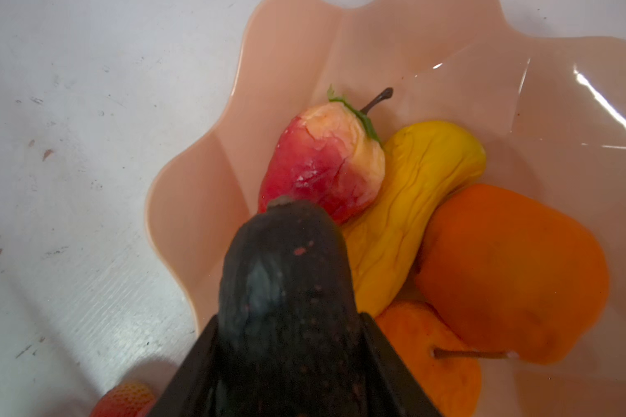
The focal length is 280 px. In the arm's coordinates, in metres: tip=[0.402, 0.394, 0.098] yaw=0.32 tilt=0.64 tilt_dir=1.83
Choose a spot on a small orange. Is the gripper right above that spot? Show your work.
Small orange: pixel (425, 354)
Going straight down, the gripper lands at: (283, 329)
Gap right in the picture ≈ 0.065 m
Gap up in the picture ≈ -0.021 m
Picture right, in the arm's axes = (cos(yaw), sin(yaw)) = (cos(0.32), sin(0.32)) = (0.949, 0.315)
Picture up, in the arm's axes = (-sin(yaw), cos(yaw)) = (-0.315, 0.949)
Move = gap right · picture right + gap up · picture up = 0.065 · (0.949, 0.315) + (-0.021) · (-0.315, 0.949) = (0.068, 0.001) m
Target = tip + move = (0.402, 0.394) + (0.068, 0.001) = (0.470, 0.395) m
Distance to move = √(0.068² + 0.001²) = 0.068 m
Lined up (within 0.02 m)? 0.068 ≥ 0.02, so no
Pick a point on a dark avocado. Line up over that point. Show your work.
Dark avocado: pixel (282, 276)
Going straight down, the gripper lands at: (283, 329)
Gap right in the picture ≈ -0.002 m
Gap up in the picture ≈ 0.021 m
Picture right, in the arm's axes = (cos(yaw), sin(yaw)) = (cos(0.32), sin(0.32)) = (0.949, 0.315)
Picture up, in the arm's axes = (-sin(yaw), cos(yaw)) = (-0.315, 0.949)
Move = gap right · picture right + gap up · picture up = -0.002 · (0.949, 0.315) + 0.021 · (-0.315, 0.949) = (-0.009, 0.019) m
Target = tip + move = (0.402, 0.394) + (-0.009, 0.019) = (0.393, 0.413) m
Distance to move = √((-0.009)² + 0.019²) = 0.021 m
Lined up already (within 0.02 m)? 0.021 ≥ 0.02, so no
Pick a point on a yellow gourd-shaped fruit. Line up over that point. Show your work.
Yellow gourd-shaped fruit: pixel (412, 199)
Going straight down, the gripper lands at: (283, 329)
Gap right in the picture ≈ 0.065 m
Gap up in the picture ≈ 0.043 m
Picture right, in the arm's axes = (cos(yaw), sin(yaw)) = (cos(0.32), sin(0.32)) = (0.949, 0.315)
Picture up, in the arm's axes = (-sin(yaw), cos(yaw)) = (-0.315, 0.949)
Move = gap right · picture right + gap up · picture up = 0.065 · (0.949, 0.315) + 0.043 · (-0.315, 0.949) = (0.048, 0.061) m
Target = tip + move = (0.402, 0.394) + (0.048, 0.061) = (0.450, 0.455) m
Distance to move = √(0.048² + 0.061²) = 0.078 m
Lined up already (within 0.02 m)? 0.078 ≥ 0.02, so no
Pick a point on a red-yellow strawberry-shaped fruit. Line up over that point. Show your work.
Red-yellow strawberry-shaped fruit: pixel (326, 164)
Going straight down, the gripper lands at: (283, 329)
Gap right in the picture ≈ 0.019 m
Gap up in the picture ≈ 0.057 m
Picture right, in the arm's axes = (cos(yaw), sin(yaw)) = (cos(0.32), sin(0.32)) = (0.949, 0.315)
Picture up, in the arm's axes = (-sin(yaw), cos(yaw)) = (-0.315, 0.949)
Move = gap right · picture right + gap up · picture up = 0.019 · (0.949, 0.315) + 0.057 · (-0.315, 0.949) = (0.000, 0.060) m
Target = tip + move = (0.402, 0.394) + (0.000, 0.060) = (0.402, 0.454) m
Distance to move = √(0.000² + 0.060²) = 0.060 m
Lined up already (within 0.02 m)? 0.060 ≥ 0.02, so no
